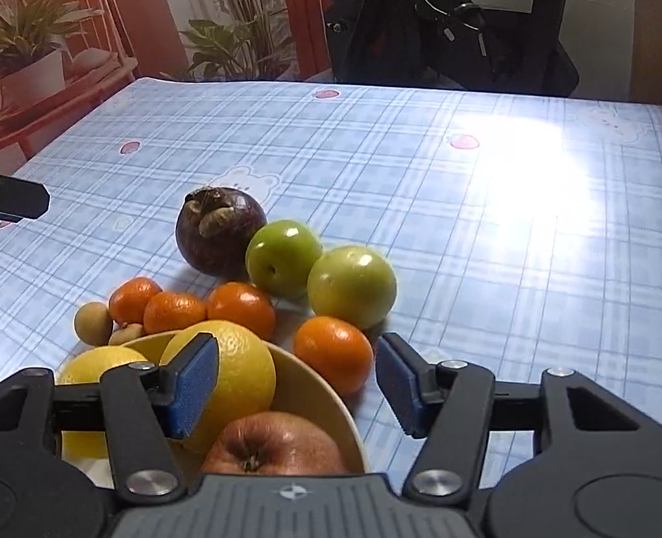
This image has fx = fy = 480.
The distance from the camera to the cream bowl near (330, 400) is 20.3cm.
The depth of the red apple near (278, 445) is 15.9cm.
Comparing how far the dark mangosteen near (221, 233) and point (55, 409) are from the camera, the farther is the dark mangosteen near (221, 233).
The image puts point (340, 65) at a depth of 122.1cm.
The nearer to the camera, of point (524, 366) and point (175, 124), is point (524, 366).
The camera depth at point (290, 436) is 16.2cm.
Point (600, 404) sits 7.7cm from the camera.
